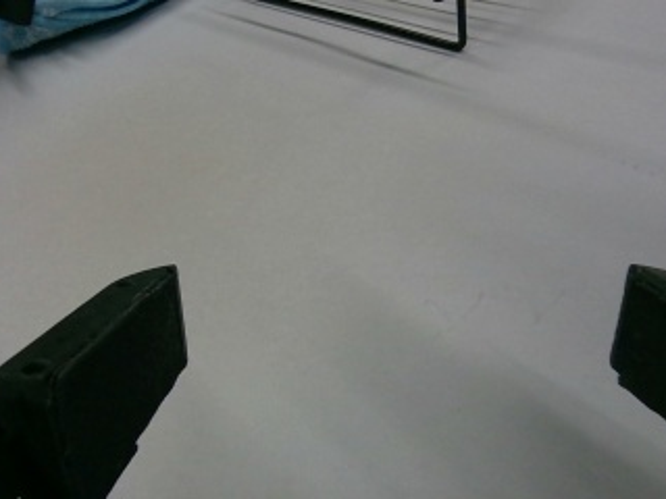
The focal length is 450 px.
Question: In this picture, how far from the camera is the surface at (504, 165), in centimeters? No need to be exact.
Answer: 18 centimeters

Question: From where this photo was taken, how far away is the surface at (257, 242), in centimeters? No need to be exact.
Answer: 19 centimeters

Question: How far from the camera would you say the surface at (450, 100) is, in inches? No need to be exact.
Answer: 8 inches

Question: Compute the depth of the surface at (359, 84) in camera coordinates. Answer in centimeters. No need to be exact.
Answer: 24 centimeters

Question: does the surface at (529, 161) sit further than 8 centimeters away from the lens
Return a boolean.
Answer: True

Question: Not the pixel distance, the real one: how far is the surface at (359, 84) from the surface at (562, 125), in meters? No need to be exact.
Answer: 0.10 meters

